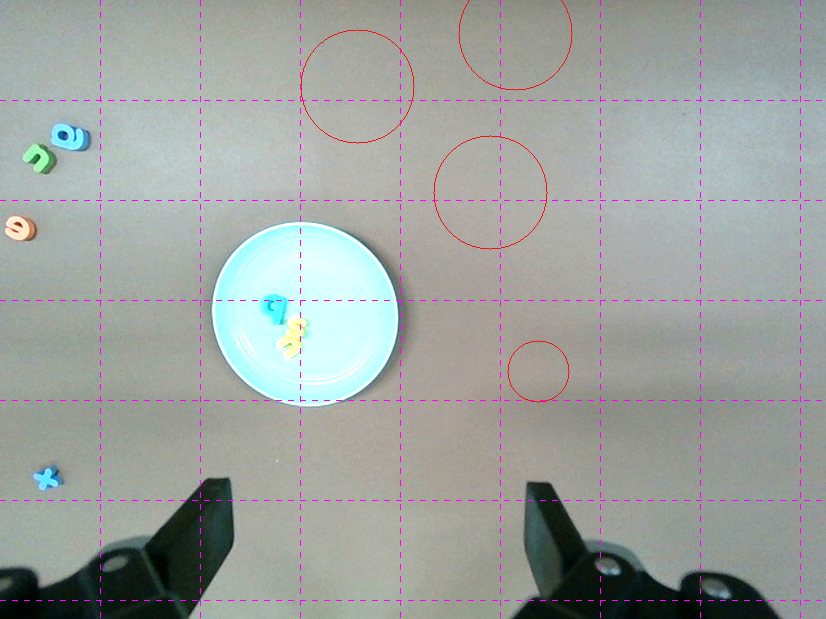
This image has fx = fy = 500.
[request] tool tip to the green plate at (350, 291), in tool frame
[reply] I'd say 5.7 centimeters left, 3.6 centimeters up and 38.8 centimeters forward.
